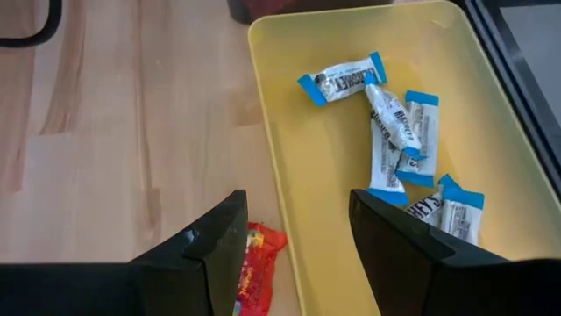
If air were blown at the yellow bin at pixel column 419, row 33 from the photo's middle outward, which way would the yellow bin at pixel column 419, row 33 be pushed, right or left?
right
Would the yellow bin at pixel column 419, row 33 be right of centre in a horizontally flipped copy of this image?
no
